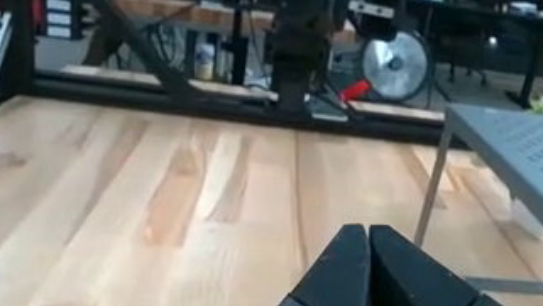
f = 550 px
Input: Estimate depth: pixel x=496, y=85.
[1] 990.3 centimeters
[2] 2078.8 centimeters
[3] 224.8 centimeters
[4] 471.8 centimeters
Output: [4] 471.8 centimeters
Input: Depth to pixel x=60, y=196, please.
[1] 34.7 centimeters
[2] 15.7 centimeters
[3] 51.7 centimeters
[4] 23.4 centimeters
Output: [3] 51.7 centimeters
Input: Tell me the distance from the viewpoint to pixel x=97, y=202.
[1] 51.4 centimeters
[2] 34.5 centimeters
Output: [1] 51.4 centimeters
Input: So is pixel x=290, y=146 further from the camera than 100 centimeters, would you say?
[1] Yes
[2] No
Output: [2] No
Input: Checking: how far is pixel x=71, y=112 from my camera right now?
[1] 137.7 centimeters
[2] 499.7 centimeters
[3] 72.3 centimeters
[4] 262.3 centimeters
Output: [3] 72.3 centimeters
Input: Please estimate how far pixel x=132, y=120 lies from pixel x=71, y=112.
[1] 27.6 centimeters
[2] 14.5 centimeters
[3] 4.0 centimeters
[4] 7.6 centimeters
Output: [4] 7.6 centimeters
